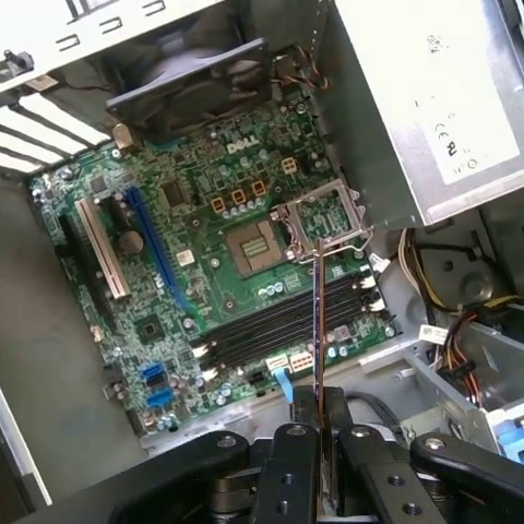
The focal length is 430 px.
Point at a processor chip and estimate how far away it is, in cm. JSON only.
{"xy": [254, 248], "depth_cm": 36.6}
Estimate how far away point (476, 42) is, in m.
0.22
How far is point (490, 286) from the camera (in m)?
0.38
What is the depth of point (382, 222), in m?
0.31
